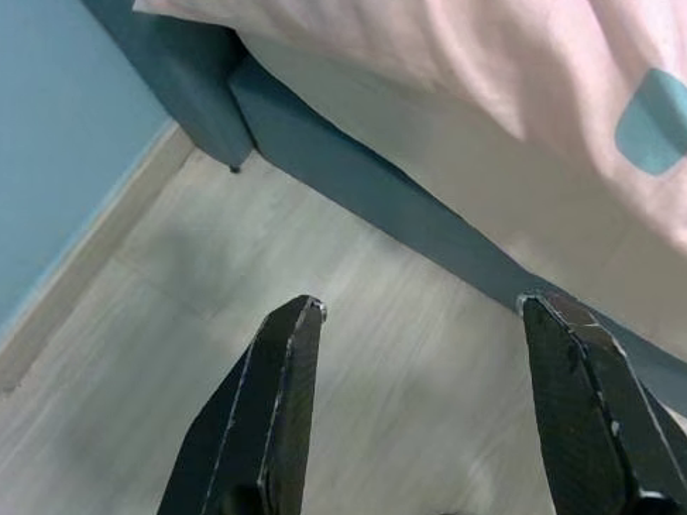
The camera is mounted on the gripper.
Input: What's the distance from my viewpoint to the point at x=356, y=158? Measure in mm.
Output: approximately 569mm
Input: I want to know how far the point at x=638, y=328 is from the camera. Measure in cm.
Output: approximately 49.5cm
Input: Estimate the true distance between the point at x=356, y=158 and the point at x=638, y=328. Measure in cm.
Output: approximately 30.3cm
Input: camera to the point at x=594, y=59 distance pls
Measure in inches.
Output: approximately 10.4in
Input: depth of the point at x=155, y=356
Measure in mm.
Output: approximately 772mm
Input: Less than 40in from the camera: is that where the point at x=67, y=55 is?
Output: yes
